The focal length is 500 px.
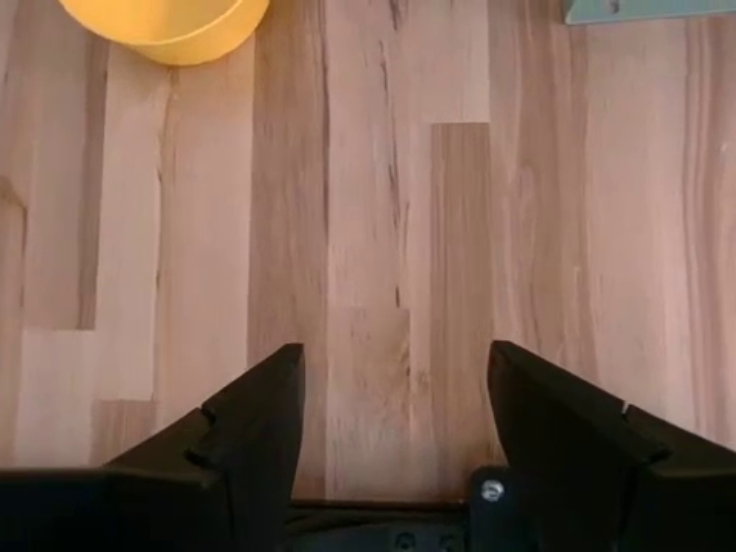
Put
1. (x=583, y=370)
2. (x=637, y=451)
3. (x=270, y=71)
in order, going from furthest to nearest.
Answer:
1. (x=270, y=71)
2. (x=583, y=370)
3. (x=637, y=451)

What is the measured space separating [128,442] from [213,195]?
14.5cm

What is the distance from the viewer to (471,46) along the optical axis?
0.910 ft

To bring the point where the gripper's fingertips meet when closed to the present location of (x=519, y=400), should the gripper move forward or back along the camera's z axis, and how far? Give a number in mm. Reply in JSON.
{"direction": "back", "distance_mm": 20}

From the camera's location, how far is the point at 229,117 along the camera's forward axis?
0.921 feet

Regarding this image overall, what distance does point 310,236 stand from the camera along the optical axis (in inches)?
10.74

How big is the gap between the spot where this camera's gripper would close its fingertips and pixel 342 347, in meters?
0.160

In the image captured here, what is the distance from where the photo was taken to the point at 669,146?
10.54 inches

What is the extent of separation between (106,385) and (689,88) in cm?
35.7

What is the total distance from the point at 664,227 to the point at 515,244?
7.8 cm

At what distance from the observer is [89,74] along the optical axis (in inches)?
11.30

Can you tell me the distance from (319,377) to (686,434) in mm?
214

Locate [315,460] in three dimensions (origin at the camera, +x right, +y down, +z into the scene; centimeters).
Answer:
(-2.8, 9.8, 26.3)

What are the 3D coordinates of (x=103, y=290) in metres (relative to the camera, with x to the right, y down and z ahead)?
(-0.150, 0.008, 0.276)

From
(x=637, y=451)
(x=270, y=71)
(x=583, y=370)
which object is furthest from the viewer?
(x=270, y=71)

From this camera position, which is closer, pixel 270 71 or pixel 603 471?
pixel 603 471

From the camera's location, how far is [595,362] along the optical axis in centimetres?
26.0

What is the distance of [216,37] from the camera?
0.827ft

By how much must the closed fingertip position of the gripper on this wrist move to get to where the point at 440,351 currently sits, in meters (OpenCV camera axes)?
(0.031, 0.021, 0.155)

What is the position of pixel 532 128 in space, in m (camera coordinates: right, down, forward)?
(0.089, -0.080, 0.272)

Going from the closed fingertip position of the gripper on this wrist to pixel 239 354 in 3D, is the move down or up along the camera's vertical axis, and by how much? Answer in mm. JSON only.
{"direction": "down", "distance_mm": 24}

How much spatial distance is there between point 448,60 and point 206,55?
13.4cm

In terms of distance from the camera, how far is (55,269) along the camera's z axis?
27.8 cm

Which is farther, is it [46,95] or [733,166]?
[46,95]

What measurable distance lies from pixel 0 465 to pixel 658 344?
1.194ft

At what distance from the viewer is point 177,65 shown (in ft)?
0.933

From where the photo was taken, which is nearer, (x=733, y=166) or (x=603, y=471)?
(x=603, y=471)
